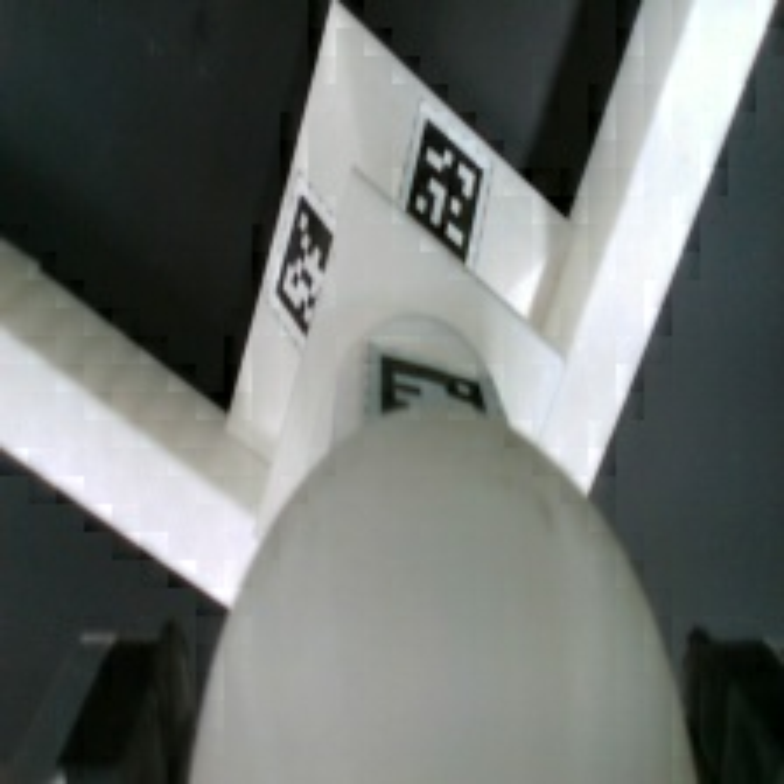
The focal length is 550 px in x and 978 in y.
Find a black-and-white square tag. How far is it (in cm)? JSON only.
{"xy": [446, 176], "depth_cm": 16.9}
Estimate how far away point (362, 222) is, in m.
0.123
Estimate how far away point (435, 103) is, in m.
0.171
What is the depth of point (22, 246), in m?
0.181
